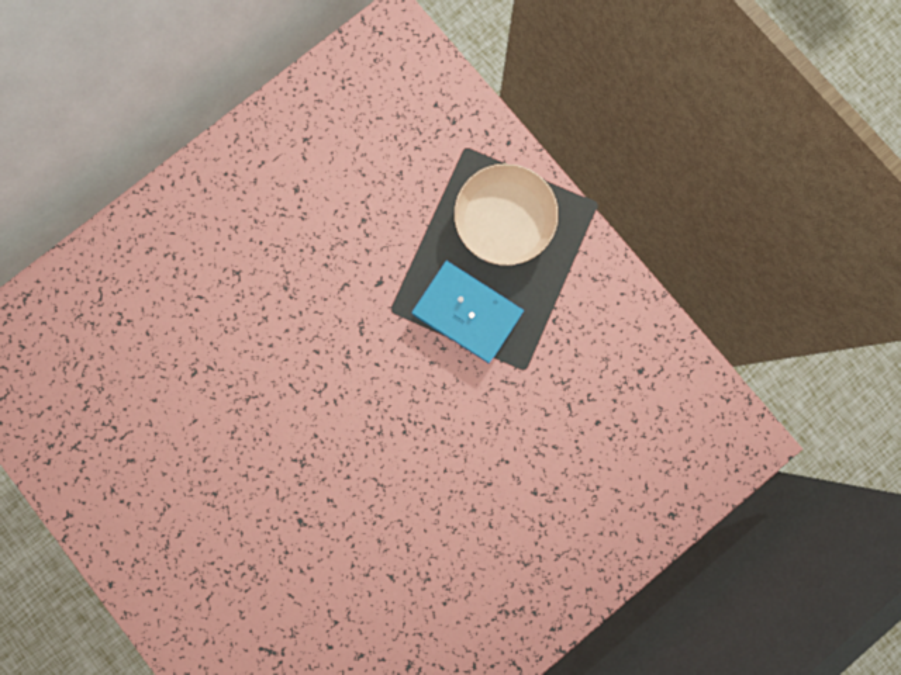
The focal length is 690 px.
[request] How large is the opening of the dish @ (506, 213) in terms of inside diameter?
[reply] Roughly 140 millimetres
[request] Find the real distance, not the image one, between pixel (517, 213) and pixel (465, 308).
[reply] Roughly 162 millimetres
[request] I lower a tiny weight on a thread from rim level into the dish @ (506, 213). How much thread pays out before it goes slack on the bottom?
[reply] Roughly 35 millimetres
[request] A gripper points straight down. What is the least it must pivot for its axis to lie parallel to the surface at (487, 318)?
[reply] Roughly 90 degrees
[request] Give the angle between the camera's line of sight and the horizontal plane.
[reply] Roughly 84 degrees
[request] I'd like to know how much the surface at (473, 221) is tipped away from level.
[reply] Roughly 0 degrees
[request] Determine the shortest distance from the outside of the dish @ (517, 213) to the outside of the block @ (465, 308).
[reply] Roughly 29 millimetres
